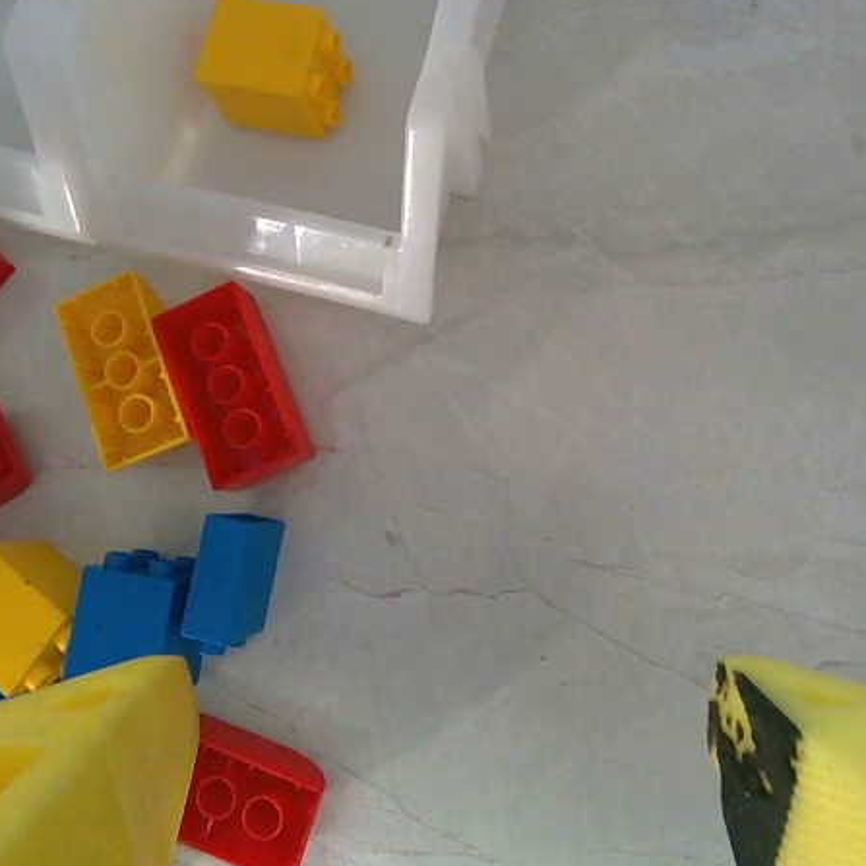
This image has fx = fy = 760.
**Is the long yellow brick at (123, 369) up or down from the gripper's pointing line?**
down

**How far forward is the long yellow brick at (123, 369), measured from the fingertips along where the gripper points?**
~17.3 centimetres

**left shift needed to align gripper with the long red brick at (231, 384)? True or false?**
true

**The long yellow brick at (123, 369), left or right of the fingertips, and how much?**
11.1 centimetres to the left

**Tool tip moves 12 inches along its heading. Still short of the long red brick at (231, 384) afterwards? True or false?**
false

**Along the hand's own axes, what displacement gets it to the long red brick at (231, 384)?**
7.2 centimetres to the left; 3.3 centimetres down; 16.4 centimetres forward

